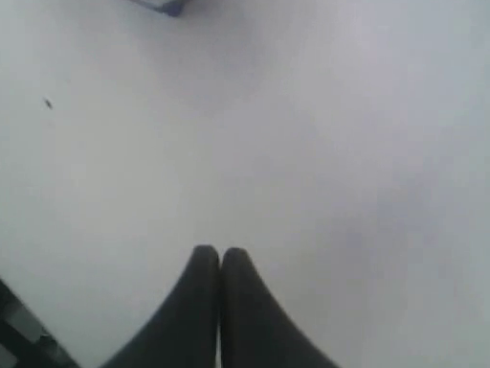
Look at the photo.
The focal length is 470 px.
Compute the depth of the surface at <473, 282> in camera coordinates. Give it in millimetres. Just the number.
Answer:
301
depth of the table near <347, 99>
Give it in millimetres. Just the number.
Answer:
267
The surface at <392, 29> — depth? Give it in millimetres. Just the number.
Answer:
263
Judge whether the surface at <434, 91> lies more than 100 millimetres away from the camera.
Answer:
yes
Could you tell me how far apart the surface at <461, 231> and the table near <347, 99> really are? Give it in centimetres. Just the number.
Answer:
10.8
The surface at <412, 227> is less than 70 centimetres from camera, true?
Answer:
yes
